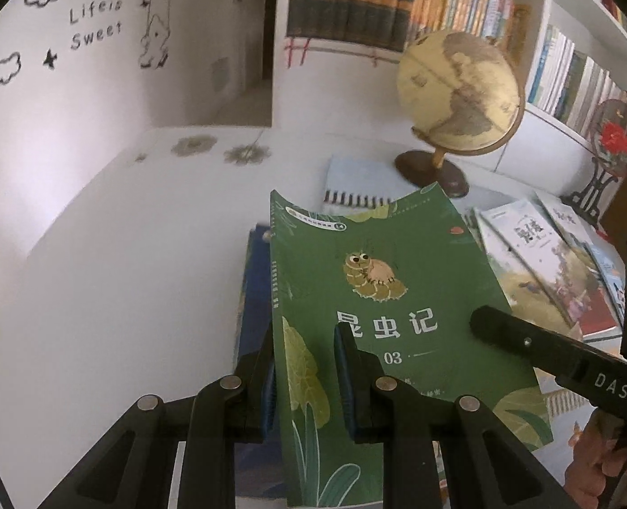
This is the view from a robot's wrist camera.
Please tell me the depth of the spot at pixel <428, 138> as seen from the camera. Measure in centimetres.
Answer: around 38.9 cm
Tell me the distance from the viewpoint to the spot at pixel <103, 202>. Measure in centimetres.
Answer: around 32.5 cm
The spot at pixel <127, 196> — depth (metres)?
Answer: around 0.337 m
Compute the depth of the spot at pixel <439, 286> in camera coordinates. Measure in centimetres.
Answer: around 15.5 cm
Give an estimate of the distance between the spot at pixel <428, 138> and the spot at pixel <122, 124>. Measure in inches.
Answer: around 66.9 in
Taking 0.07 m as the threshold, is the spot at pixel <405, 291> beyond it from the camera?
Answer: yes
